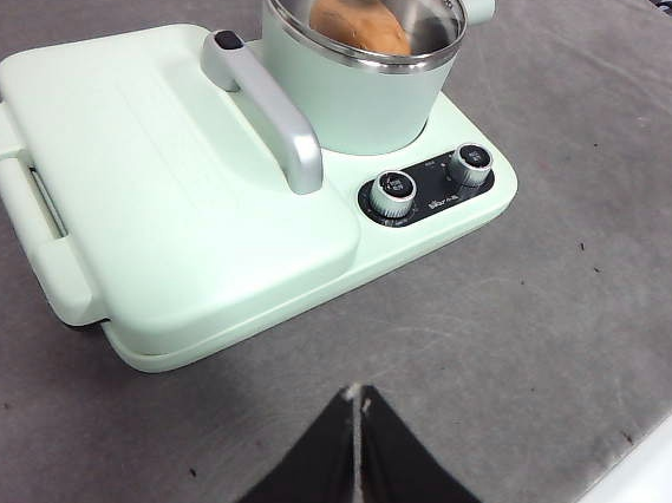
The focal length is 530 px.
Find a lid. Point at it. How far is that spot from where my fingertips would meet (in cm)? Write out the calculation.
Where the fingertips would meet: at (361, 404), depth ≈ 12.3 cm
Lid: at (431, 18), depth ≈ 43.1 cm
Forward = object depth − fingertip depth = 43.1 − 12.3 = 30.8 cm
Right of the fingertips ≈ 5.8 cm
Down from the fingertips ≈ -23.6 cm
Total distance = √(forward² + right² + down²) = √(30.8² + 5.8² + (-23.6)²) = 39.2 cm
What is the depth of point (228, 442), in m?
0.350
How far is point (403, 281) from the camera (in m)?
0.449
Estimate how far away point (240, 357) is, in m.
0.384
